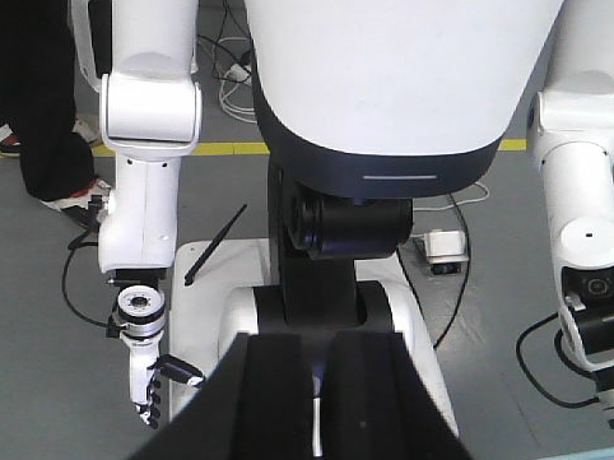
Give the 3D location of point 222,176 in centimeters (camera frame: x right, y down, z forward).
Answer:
(-23.3, -14.7, 172.0)

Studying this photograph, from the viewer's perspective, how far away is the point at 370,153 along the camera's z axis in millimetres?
575

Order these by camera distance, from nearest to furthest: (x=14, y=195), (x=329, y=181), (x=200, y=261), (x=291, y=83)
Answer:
(x=291, y=83), (x=329, y=181), (x=200, y=261), (x=14, y=195)

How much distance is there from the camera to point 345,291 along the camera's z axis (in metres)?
0.961

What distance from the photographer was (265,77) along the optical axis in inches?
23.05

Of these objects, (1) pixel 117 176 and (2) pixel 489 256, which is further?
(2) pixel 489 256

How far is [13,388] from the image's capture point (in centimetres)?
124.5

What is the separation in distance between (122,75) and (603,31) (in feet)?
1.542

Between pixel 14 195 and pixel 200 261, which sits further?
pixel 14 195

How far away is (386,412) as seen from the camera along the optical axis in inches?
3.64

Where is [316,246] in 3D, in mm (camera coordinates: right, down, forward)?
(11, 19, 739)

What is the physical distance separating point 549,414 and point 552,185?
33.52 inches

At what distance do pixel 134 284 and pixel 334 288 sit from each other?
326 millimetres

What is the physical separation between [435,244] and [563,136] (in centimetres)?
93.1

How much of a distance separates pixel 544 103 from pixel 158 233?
44.8 cm

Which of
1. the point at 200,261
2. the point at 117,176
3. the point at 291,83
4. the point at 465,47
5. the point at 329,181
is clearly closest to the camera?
the point at 465,47

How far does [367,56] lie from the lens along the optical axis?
511 millimetres

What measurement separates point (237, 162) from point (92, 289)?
21.68 inches

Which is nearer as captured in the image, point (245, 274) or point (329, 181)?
point (329, 181)

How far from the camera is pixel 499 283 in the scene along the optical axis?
62.72 inches

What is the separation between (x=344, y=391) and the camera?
0.096 m

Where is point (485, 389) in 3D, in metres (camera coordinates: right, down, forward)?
(0.386, 0.344, 1.372)

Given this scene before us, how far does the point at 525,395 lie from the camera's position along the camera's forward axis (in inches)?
54.09
